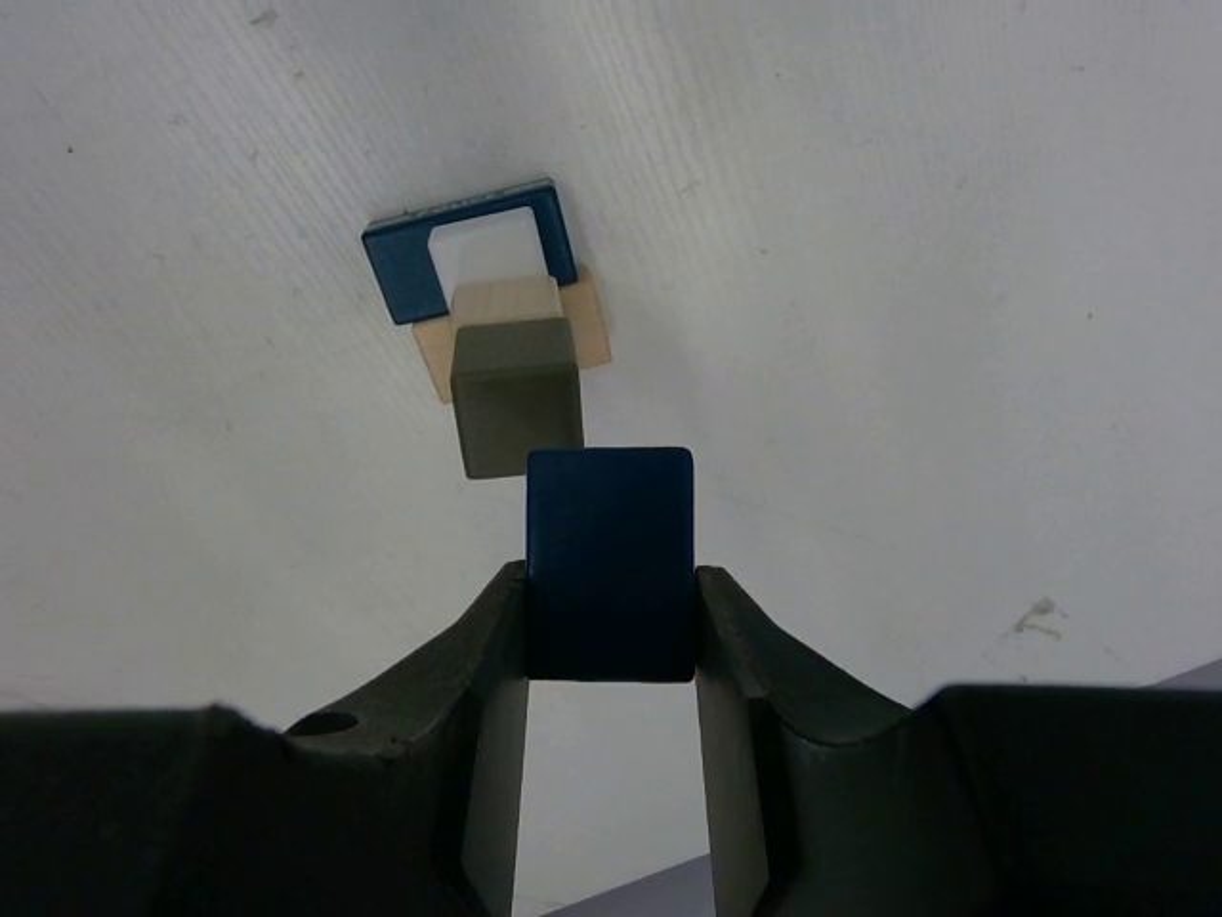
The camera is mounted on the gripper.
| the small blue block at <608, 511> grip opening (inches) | 1.2 |
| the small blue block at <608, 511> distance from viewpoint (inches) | 5.2 |
